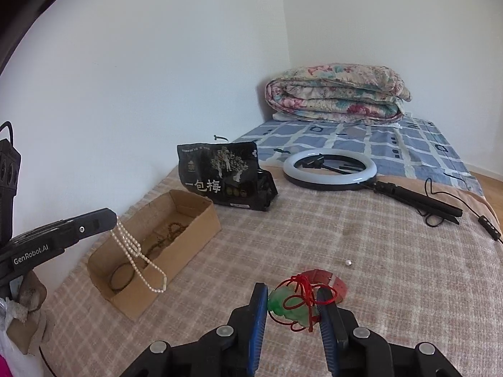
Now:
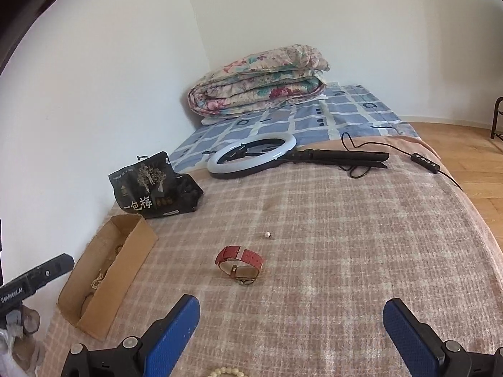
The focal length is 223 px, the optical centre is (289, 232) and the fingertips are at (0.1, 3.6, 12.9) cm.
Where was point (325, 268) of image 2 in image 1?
[398, 311]
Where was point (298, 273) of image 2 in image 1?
[374, 310]
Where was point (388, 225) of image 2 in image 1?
[455, 283]
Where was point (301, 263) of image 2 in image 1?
[377, 301]
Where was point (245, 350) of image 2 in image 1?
[311, 375]
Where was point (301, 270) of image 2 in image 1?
[376, 307]
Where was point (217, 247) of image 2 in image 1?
[292, 260]
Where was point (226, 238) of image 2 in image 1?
[302, 253]
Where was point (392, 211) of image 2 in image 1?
[459, 270]
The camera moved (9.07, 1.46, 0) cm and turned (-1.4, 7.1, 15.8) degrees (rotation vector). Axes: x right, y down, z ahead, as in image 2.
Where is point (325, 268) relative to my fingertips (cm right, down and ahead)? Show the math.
Same point in image 1: (398, 311)
Lens distortion: too large to triangulate
Depth by eye ~ 28.0 cm
Right of the camera = (x - centre x) * depth / focal length = (325 - 289) * 28.0 / 223 = 4.5 cm
Down from the camera = (y - centre y) * depth / focal length = (268 - 232) * 28.0 / 223 = 4.5 cm
From the fingertips = (right, down, depth) - fingertips = (4.5, 4.5, 28.0) - (0.1, 3.6, 12.9) = (4.4, 0.9, 15.1) cm
Is that point where the fingertips would close? no
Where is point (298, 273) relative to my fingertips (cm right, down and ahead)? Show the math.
Same point in image 1: (374, 310)
Lens distortion: too large to triangulate
Depth by eye ~ 28.4 cm
Right of the camera = (x - centre x) * depth / focal length = (298 - 289) * 28.4 / 223 = 1.1 cm
Down from the camera = (y - centre y) * depth / focal length = (273 - 232) * 28.4 / 223 = 5.2 cm
From the fingertips = (right, down, depth) - fingertips = (1.1, 5.2, 28.4) - (0.1, 3.6, 12.9) = (1.0, 1.6, 15.5) cm
Is that point where the fingertips would close? no
